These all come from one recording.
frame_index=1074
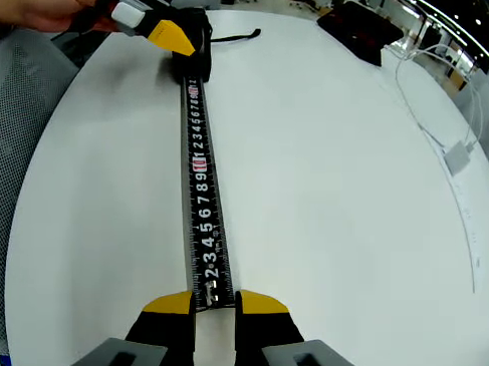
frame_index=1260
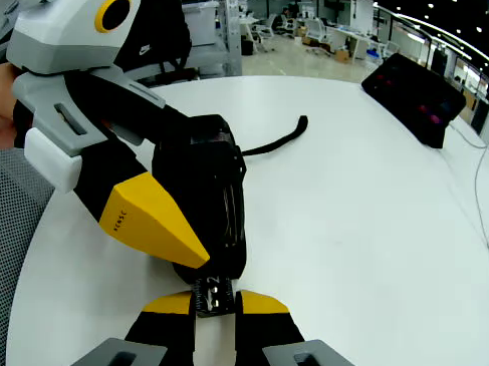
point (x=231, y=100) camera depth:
0.325 m
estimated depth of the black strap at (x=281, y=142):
0.232 m
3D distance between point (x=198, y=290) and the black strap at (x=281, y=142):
0.176 m
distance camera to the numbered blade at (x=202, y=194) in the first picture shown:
0.146 m
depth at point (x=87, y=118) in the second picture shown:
0.074 m
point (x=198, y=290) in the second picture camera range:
0.112 m
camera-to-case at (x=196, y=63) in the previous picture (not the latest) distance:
0.203 m
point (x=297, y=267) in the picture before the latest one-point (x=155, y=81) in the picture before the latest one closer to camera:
Point (x=297, y=267) in the picture before the latest one
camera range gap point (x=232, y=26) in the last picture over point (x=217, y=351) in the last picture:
0.562 m
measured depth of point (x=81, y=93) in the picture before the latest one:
0.208 m
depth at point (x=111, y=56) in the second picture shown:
0.110 m
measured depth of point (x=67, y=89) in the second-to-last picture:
0.213 m
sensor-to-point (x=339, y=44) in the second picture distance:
3.441 m
